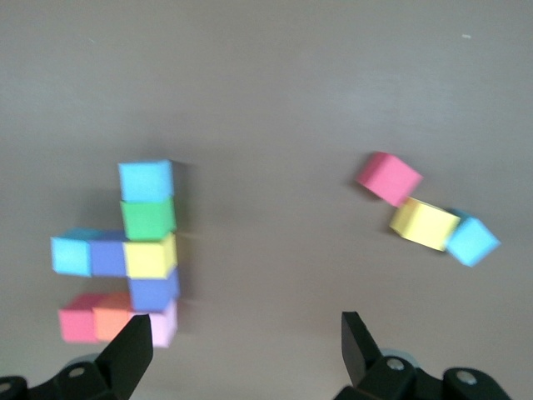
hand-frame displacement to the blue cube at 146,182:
left by 0.173 m; up by 0.049 m; forward by 0.340 m
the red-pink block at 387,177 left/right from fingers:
right by 0.194 m
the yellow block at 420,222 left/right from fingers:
right by 0.252 m
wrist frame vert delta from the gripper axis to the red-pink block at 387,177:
up by 0.058 m
